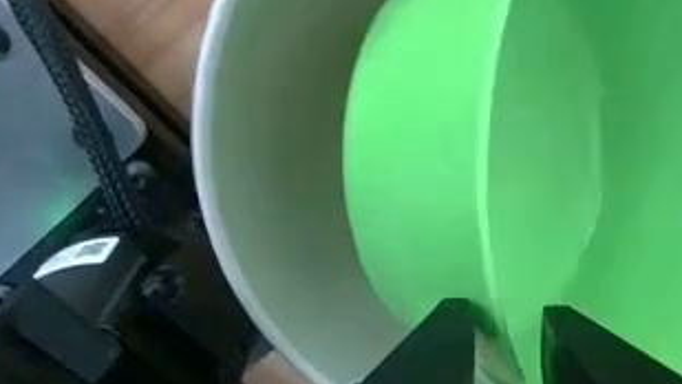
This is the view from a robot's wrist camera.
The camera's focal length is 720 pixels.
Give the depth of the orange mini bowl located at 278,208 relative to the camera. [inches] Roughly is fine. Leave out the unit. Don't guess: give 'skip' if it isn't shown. skip
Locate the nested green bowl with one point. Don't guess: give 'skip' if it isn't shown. 616,135
